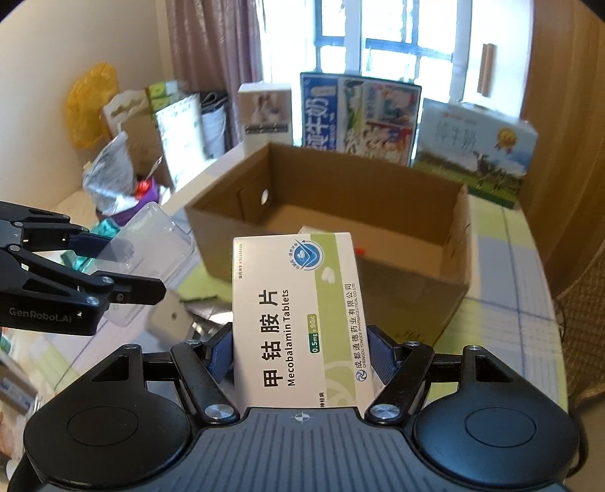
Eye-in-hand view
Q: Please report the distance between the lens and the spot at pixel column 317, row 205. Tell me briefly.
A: 51.0 centimeters or so.
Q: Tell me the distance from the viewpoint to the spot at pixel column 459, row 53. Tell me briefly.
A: The depth is 105.6 centimeters.
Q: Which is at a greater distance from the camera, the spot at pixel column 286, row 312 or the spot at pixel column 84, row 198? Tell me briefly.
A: The spot at pixel column 84, row 198 is deeper.
